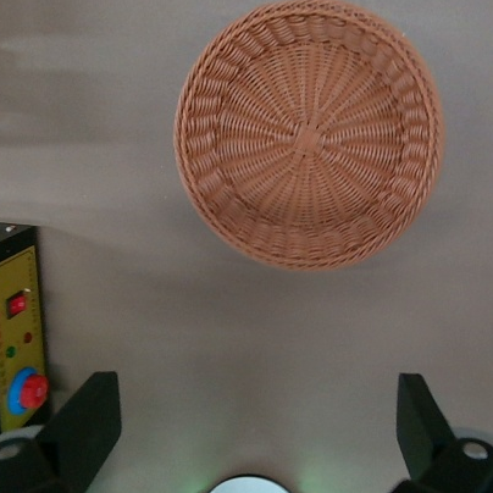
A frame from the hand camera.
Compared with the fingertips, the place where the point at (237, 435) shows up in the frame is lower.
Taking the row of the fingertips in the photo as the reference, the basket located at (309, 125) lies above it.
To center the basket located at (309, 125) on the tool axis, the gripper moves 0.028 m to the right and 0.106 m up.
